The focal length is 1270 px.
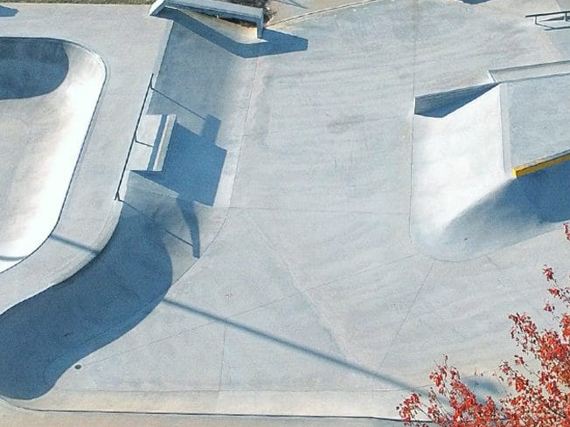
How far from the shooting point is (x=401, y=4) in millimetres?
32566

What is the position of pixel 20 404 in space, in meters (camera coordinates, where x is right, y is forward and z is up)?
(-4.53, 21.89, -3.27)

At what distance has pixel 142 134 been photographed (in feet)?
89.2

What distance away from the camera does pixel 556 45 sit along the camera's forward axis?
30.4 meters

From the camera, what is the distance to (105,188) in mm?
26022

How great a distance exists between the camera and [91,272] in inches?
951

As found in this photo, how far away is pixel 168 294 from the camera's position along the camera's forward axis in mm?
24300

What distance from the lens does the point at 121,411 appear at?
21.8m

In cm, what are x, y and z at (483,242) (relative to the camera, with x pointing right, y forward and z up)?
(388, 2486, -55)

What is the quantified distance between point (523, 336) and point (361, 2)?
42.1 ft

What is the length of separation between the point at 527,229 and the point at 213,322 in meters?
6.46

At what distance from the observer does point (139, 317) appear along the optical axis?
23.9 metres

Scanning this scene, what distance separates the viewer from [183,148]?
27.4 m

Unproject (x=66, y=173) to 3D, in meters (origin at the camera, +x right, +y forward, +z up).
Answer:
(-4.73, 27.36, 0.88)
